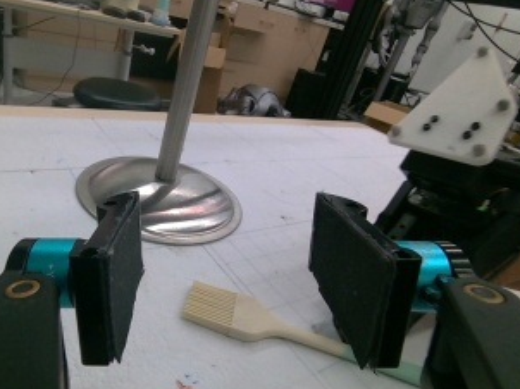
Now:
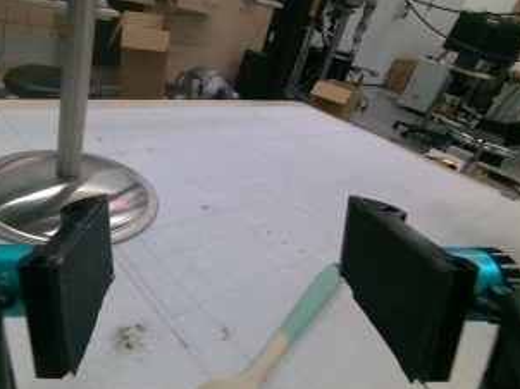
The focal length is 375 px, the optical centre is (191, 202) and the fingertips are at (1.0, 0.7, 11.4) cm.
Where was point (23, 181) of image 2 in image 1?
[126, 182]
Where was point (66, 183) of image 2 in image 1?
[161, 185]
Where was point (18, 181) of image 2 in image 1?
[121, 181]
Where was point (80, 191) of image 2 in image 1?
[172, 193]
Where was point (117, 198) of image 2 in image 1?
[206, 203]
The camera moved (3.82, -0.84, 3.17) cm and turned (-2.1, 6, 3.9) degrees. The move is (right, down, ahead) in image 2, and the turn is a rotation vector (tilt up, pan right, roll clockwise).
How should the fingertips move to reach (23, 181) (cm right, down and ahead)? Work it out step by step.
Match in image 1: (126, 182)
Lens distortion: small
Without the rotation = (126, 182) rotated by (2.1, -6, -3.9) degrees = (83, 173)
Disparity in x = 83 - 23 = 60 px
Pixels from centre = 83 - 191 = -108 px
Depth = (focal length × move right - pixels from centre × move ahead) / disparity = (375 × 3.82 - (-108) × 3.17) / 60 = (1432.5 - (-342.36)) / 60 = 1774.86 / 60 = 29.6 cm
Right of the camera = (x - centre x) × depth / focal length = (23 - 191) × 29.6 / 375 = -13.3 cm
Down from the camera = (y - centre y) × depth / focal length = (181 - 202) × 29.6 / 375 = -1.7 cm
Offset = (right, down, depth) - fingertips = (-13.3, -1.7, 29.6) - (1.0, 0.7, 11.4) = (-14.3, -2.4, 18.2) cm
Is that point where the fingertips would close? no
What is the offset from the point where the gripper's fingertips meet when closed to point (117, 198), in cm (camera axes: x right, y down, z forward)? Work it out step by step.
Match in image 1: (206, 203)
Lens distortion: small
Without the rotation = (206, 203) rotated by (2.1, -6, -3.9) degrees = (166, 190)
Disparity in x = 166 - 117 = 49 px
Pixels from centre = 166 - 191 = -25 px
Depth = (focal length × move right - pixels from centre × move ahead) / disparity = (375 × 3.82 - (-25) × 3.17) / 49 = (1432.5 - (-79.25)) / 49 = 1511.75 / 49 = 30.9 cm
Right of the camera = (x - centre x) × depth / focal length = (117 - 191) × 30.9 / 375 = -6.1 cm
Down from the camera = (y - centre y) × depth / focal length = (198 - 202) × 30.9 / 375 = -0.3 cm
Offset = (right, down, depth) - fingertips = (-6.1, -0.3, 30.9) - (1.0, 0.7, 11.4) = (-7.1, -1.0, 19.5) cm
Is that point where the fingertips would close? no
